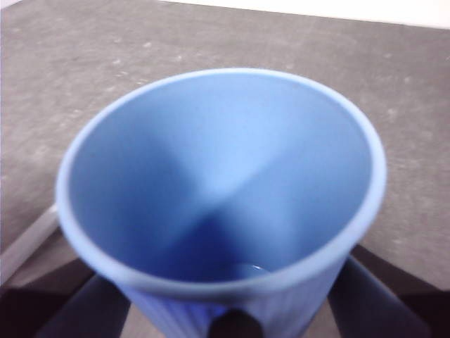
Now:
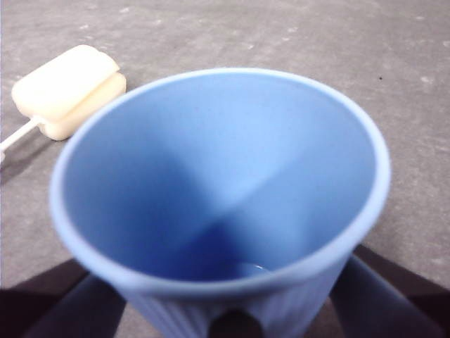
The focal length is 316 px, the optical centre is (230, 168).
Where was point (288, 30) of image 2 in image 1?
[286, 67]
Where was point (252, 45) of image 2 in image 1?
hidden
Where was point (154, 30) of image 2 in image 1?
[178, 66]
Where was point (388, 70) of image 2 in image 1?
[364, 104]
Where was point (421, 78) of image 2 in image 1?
[388, 110]
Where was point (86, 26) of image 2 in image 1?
[119, 61]
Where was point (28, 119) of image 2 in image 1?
hidden
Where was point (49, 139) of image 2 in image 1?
hidden
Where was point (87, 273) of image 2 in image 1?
on the gripper
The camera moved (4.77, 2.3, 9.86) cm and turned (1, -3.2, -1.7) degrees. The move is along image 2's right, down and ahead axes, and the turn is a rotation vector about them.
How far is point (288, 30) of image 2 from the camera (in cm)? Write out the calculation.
Match in image 1: (286, 67)
Lens distortion: small
With the camera's turn undone = (286, 67) rotated by (-1, 3.2, 1.7) degrees = (307, 74)
Shift in y = 74 − 30 = 44 px
Pixels from centre = 74 − 168 = -94 px
Depth = (focal length × move down − pixels from centre × move ahead) ÷ shift = (316 × 2.3 − (-94) × 9.86) ÷ 44 = (726.8 − (-926.84)) ÷ 44 = 1653.64 ÷ 44 = 37.6 cm
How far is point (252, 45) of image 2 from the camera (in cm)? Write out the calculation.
Match in image 1: hidden, so can't triangulate
Depth by eye ≈ 35.9 cm
